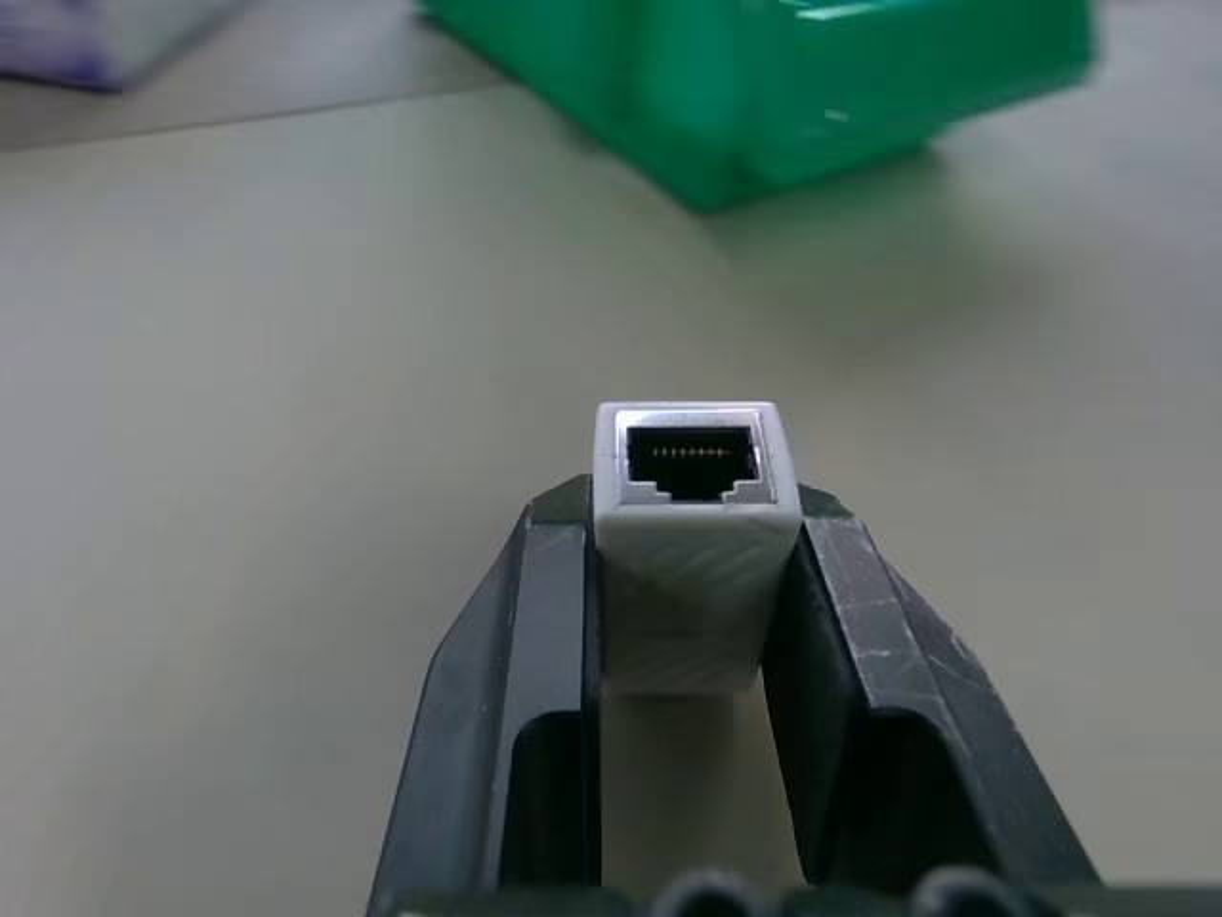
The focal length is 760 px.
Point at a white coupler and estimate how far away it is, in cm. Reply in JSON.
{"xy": [688, 507], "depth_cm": 7.4}
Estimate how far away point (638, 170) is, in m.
0.190
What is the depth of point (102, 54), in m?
0.175
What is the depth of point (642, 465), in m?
0.081
